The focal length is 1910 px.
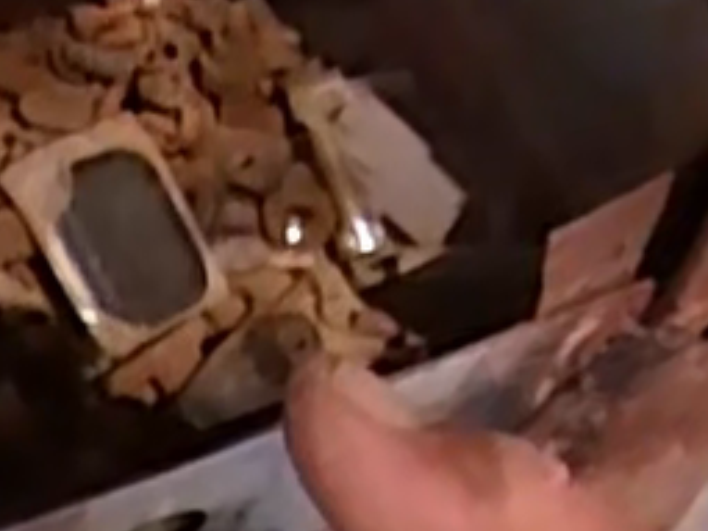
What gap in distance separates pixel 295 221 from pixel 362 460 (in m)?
0.142

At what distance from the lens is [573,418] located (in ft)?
1.160

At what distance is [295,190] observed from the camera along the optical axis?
0.378 m

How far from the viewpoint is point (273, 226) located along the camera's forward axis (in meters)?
0.374

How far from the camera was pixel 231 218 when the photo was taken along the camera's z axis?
370 millimetres

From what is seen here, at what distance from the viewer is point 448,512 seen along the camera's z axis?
23.5 centimetres

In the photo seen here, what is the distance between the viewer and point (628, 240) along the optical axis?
314mm

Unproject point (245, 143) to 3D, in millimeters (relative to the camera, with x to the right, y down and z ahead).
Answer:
(-21, -24, 378)

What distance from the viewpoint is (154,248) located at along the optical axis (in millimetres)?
361

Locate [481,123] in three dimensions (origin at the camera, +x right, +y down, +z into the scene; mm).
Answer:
(26, -30, 403)

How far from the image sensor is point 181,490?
1.006ft

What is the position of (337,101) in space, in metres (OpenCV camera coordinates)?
(-0.003, -0.033, 0.382)

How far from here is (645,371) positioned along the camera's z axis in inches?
13.59
